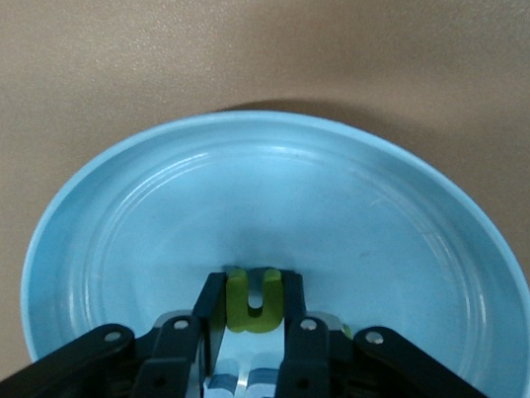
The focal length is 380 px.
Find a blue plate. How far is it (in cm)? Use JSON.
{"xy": [198, 196], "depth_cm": 15.4}
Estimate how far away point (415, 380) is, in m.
0.092
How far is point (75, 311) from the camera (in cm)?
16.9
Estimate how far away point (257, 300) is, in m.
0.164
